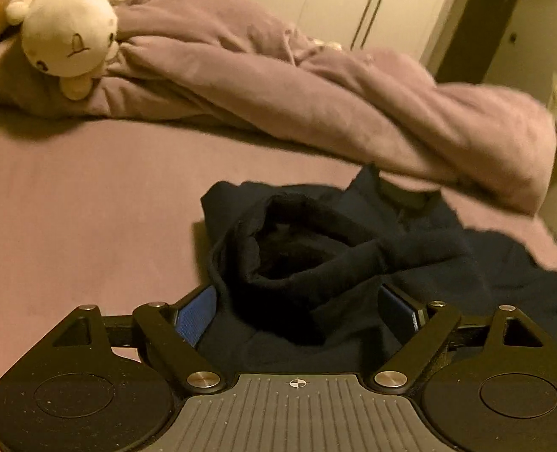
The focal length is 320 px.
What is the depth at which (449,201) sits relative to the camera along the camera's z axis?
520mm

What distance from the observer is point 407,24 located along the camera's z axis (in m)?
1.596

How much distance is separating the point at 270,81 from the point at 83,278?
0.387 meters

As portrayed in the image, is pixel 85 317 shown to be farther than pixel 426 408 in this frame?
Yes

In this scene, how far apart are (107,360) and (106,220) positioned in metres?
0.262

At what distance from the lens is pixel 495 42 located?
7.140 feet

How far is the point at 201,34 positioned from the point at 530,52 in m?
2.861

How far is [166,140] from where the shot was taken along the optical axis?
43.8cm

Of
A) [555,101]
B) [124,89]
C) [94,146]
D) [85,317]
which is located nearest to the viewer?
[85,317]

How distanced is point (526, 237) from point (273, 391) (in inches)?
26.35

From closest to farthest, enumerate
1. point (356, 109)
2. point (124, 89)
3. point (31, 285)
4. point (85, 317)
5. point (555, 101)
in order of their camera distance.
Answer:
point (85, 317) < point (31, 285) < point (124, 89) < point (356, 109) < point (555, 101)

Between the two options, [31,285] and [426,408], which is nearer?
[426,408]

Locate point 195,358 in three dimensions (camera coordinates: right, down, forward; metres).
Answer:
(-0.021, 0.033, 0.072)

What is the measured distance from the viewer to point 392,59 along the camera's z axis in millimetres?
837

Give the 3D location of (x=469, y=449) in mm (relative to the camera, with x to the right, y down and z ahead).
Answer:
(32, 40, 37)

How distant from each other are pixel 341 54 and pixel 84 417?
626 mm

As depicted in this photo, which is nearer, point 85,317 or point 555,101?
point 85,317

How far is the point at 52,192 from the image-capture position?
0.293 meters

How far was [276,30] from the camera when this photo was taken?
1.716 ft

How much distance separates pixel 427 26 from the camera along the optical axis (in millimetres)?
1589

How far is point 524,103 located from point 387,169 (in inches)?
17.71

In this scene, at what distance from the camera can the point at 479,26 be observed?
2391mm

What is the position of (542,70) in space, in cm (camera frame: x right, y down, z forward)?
(211.5, -123.6, 164.1)
